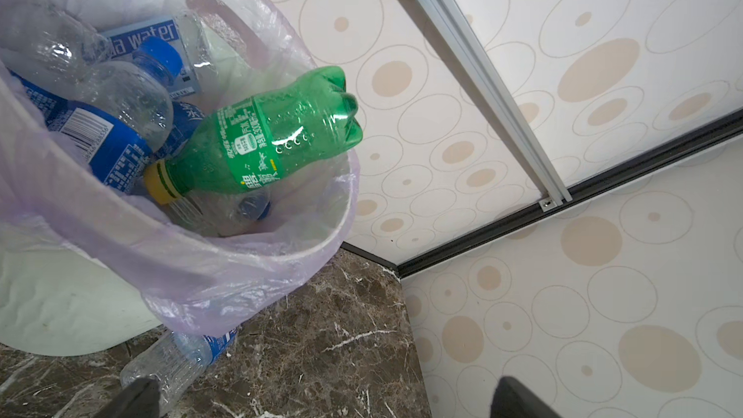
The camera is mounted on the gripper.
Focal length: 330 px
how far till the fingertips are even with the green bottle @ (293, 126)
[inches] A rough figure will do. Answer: Still 7 inches.
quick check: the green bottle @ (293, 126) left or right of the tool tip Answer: Left, judging by the image.
